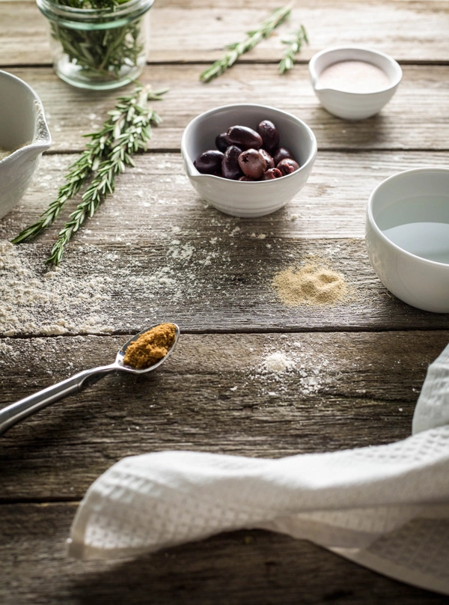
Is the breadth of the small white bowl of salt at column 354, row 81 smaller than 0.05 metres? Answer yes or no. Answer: No
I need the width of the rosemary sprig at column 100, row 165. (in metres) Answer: Looks like 0.03 metres.
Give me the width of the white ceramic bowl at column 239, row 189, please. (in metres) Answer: Just about 0.09 metres.
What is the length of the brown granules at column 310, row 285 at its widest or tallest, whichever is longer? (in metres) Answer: It's about 0.05 metres long.
